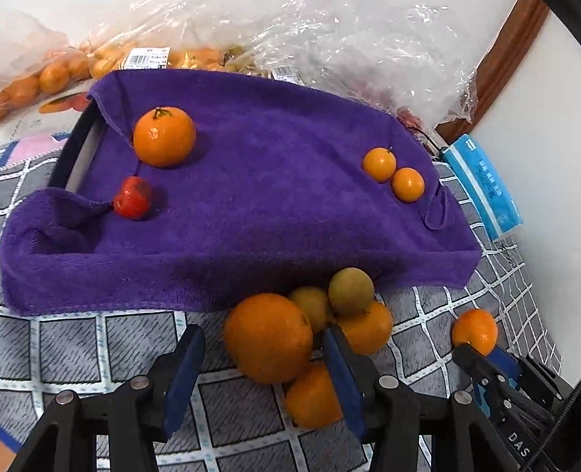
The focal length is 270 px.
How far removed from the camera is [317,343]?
0.423ft

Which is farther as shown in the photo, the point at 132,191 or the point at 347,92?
the point at 347,92

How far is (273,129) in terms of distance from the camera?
0.235m

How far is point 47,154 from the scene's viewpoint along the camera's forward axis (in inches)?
5.34

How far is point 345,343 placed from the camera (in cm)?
9.7

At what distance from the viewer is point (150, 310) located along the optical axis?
0.377 feet

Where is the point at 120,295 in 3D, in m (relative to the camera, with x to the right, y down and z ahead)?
(-0.076, 0.026, 0.100)

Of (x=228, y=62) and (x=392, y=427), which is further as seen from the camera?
(x=228, y=62)

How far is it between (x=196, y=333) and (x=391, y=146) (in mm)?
286

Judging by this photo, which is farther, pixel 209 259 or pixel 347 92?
pixel 347 92

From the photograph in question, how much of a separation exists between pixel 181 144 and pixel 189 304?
0.329ft

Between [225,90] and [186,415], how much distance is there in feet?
0.839

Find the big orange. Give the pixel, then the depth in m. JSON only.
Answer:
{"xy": [268, 337], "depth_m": 0.099}

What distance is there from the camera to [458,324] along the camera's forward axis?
17.2 cm

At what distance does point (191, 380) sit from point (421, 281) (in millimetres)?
172

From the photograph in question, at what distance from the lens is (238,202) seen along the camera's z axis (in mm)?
170

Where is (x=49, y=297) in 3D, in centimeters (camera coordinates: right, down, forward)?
(-11.0, 2.5, 8.3)

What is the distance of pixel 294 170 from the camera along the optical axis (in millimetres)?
210
